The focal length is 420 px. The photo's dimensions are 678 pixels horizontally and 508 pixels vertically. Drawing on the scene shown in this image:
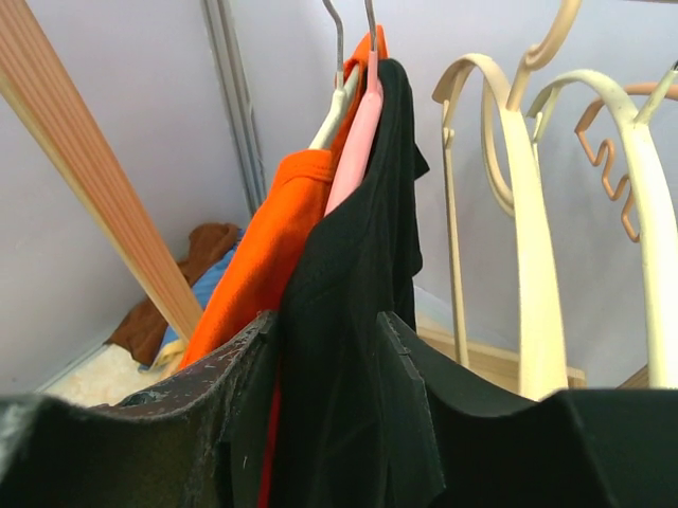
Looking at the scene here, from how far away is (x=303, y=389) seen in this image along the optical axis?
14.0 cm

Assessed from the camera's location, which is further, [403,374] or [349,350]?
[349,350]

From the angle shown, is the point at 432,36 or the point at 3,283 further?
the point at 3,283

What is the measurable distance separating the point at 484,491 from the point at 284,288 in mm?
108

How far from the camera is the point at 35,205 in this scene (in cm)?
54.6

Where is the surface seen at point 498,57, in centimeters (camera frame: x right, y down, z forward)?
(16.6, -20.9, 42.9)

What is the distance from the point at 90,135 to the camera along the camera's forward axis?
353 mm

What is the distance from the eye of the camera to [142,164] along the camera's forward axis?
644mm

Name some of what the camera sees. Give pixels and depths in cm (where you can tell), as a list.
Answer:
- pink hanger [355,138]
- black t-shirt [371,243]: 15.7 cm

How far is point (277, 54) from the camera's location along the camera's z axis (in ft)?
2.019

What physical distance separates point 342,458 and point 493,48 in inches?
16.97

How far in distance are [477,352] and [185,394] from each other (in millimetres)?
588

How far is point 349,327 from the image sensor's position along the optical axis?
0.472 feet

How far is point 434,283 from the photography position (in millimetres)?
707

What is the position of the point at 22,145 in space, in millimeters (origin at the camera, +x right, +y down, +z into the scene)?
(-386, -137, 502)

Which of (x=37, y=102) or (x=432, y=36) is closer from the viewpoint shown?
(x=37, y=102)

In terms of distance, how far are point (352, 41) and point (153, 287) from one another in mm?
392

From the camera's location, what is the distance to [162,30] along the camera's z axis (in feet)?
1.882
